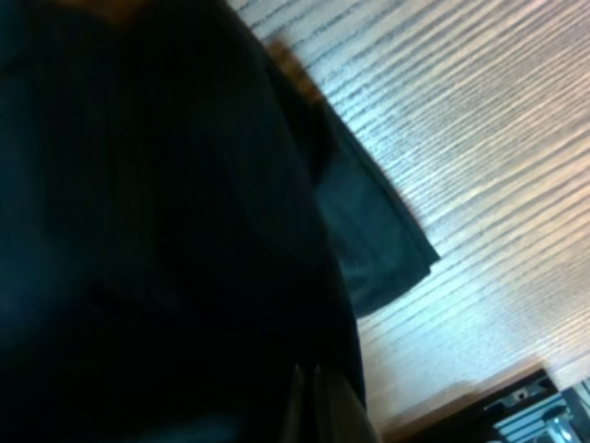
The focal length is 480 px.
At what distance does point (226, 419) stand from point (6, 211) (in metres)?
0.111

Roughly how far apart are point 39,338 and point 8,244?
0.038m

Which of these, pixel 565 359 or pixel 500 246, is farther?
pixel 565 359

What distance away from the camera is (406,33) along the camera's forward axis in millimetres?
148

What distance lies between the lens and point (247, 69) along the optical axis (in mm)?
136

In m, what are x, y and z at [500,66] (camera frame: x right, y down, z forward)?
(0.071, -0.054, 0.163)

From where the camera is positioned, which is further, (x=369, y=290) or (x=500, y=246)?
(x=500, y=246)

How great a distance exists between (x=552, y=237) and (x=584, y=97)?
80 mm

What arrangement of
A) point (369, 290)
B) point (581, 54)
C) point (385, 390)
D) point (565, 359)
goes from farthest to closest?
point (565, 359)
point (385, 390)
point (369, 290)
point (581, 54)

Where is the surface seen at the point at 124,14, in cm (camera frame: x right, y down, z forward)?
(-4.5, -5.5, 12.7)

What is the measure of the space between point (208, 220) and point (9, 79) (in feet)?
0.219

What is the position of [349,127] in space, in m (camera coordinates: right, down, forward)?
(0.019, -0.033, 0.166)

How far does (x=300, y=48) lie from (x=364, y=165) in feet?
0.163

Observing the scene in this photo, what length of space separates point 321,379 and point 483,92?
129 mm

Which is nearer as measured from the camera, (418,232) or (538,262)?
(418,232)

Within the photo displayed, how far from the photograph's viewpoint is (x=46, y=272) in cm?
15.7

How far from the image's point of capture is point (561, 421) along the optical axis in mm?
342

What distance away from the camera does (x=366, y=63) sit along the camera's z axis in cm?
15.1

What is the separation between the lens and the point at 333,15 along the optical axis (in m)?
0.139

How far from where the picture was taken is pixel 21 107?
133 millimetres

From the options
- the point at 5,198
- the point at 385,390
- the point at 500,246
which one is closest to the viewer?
the point at 5,198

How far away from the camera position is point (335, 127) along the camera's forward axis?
161 millimetres

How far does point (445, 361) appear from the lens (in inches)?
11.65
